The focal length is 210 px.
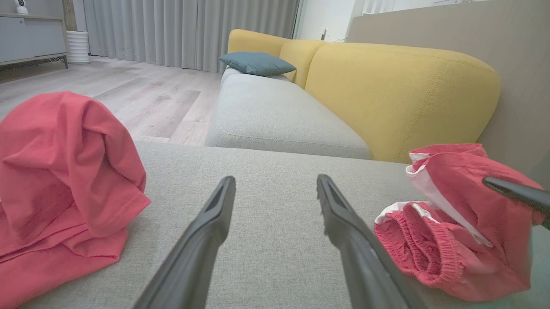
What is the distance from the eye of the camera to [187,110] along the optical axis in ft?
5.474

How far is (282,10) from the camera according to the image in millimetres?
3166

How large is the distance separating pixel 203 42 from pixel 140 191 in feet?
12.034

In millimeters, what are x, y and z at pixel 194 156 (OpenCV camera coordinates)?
(-156, -15, 400)

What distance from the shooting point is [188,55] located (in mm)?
3252

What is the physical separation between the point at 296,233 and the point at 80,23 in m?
4.242

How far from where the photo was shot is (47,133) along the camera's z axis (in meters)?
0.166

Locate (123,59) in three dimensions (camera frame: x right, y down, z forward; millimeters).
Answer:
(-2332, -1596, 3112)

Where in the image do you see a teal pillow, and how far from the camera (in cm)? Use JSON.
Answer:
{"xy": [257, 62], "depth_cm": 159.3}

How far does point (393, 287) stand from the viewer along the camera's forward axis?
2.14 inches

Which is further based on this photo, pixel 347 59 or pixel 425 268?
pixel 347 59

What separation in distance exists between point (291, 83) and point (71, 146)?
57.05 inches

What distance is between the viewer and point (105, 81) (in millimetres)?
1978

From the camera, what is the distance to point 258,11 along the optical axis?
10.238 ft

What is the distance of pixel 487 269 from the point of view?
0.643ft

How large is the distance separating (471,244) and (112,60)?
4.012 meters

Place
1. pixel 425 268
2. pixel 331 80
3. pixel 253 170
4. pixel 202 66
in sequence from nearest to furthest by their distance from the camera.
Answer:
pixel 425 268 < pixel 253 170 < pixel 331 80 < pixel 202 66
